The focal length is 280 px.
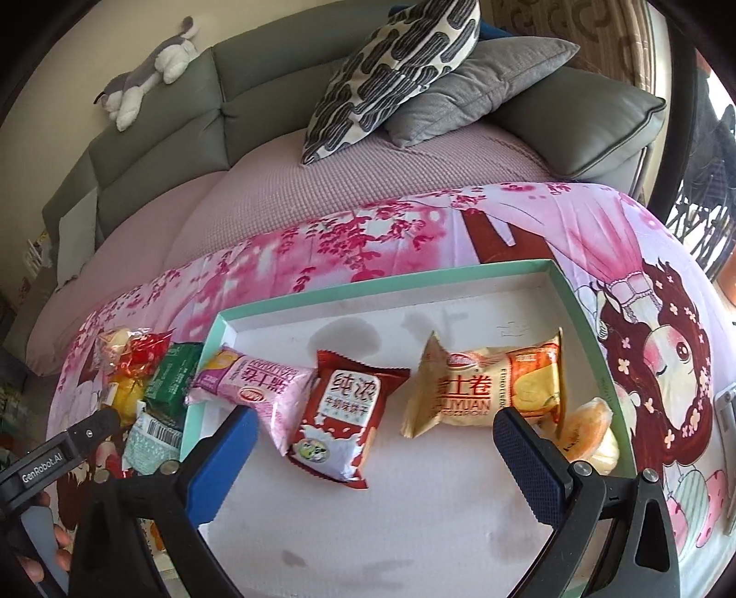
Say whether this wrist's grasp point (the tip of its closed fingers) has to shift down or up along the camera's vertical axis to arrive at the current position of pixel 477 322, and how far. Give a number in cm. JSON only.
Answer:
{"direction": "up", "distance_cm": 3.8}

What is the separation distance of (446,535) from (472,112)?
1.717 feet

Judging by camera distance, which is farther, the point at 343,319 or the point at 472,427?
the point at 343,319

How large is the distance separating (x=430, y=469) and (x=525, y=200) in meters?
0.291

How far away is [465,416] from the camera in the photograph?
136mm

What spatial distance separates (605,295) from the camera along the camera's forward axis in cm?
18.4

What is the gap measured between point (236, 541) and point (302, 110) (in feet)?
3.007

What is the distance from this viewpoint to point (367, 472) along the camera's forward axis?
15.4cm

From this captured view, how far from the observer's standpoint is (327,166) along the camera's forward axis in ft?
1.274

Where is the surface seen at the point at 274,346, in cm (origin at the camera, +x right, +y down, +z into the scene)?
(-8.1, 1.8, 22.3)

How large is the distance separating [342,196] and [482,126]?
30.0cm

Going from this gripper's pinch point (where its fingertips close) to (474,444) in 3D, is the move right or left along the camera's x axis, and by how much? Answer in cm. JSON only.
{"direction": "right", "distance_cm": 5.9}

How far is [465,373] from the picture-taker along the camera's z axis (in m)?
0.136

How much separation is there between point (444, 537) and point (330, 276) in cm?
22.4

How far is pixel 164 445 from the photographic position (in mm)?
159

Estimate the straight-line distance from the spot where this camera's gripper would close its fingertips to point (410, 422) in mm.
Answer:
34

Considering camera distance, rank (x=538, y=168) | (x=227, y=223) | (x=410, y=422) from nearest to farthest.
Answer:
(x=410, y=422), (x=538, y=168), (x=227, y=223)

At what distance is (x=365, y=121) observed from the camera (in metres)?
0.355

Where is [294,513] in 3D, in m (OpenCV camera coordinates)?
(-0.050, 0.119, 0.145)

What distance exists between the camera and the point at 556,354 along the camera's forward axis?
135 mm

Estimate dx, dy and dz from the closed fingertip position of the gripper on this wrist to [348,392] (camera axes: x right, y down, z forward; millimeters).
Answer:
(-16, 3, 32)

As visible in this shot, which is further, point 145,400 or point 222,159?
point 222,159

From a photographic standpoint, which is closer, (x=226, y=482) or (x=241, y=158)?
(x=226, y=482)

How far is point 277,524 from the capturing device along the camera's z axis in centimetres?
14.2

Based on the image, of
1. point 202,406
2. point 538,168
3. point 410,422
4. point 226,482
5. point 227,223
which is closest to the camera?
point 226,482

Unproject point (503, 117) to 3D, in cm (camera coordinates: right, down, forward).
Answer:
(23.6, -37.4, 36.8)

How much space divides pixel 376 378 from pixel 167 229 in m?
0.671
